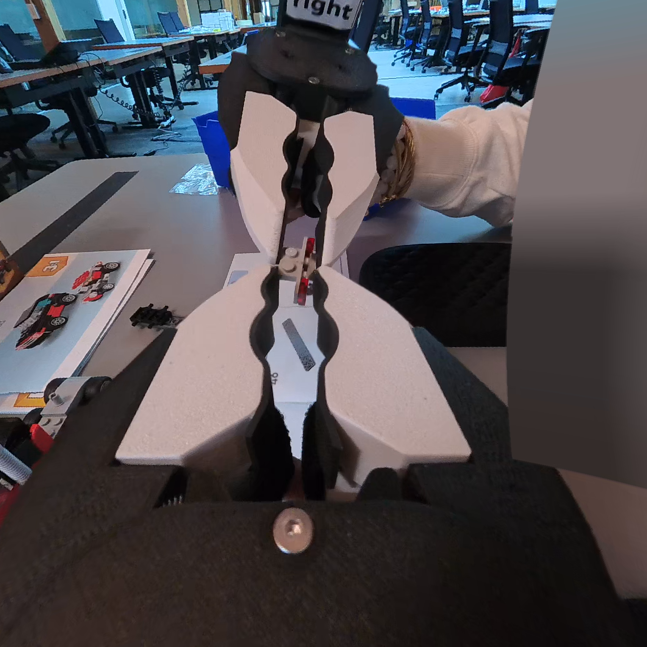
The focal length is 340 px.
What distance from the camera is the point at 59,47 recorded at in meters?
1.837

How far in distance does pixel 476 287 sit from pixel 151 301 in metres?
0.297

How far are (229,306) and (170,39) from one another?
5.347 meters

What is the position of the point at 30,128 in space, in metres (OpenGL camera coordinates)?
(-2.072, 1.379, -2.149)

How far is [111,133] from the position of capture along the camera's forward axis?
344.5 centimetres

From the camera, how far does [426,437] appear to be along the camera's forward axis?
7.0cm

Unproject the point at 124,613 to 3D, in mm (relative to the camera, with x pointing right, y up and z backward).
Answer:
(-25, -35, -43)

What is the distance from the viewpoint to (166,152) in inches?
115.27

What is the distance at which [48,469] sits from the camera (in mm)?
60

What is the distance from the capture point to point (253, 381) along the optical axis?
78 millimetres

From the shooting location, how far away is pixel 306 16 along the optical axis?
17.6 cm

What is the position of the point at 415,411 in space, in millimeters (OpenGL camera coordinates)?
(19, -18, -75)

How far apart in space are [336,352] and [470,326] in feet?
0.680

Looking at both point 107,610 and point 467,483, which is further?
point 467,483

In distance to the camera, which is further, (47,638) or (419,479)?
(419,479)

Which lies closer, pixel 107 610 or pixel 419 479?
pixel 107 610

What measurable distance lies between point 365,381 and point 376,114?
0.155 meters

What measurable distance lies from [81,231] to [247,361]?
18.97 inches

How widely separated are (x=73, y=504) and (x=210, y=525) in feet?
0.082

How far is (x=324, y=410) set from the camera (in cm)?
7.5

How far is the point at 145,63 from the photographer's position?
2989 mm
